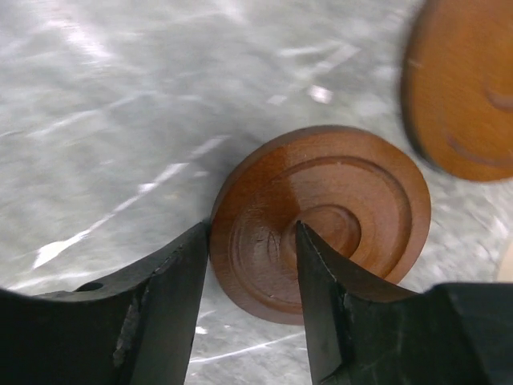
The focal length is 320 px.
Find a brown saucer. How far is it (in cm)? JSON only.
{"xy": [335, 178], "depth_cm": 14.4}
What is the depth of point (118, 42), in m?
0.113
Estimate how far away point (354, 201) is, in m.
0.150
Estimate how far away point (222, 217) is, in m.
0.143
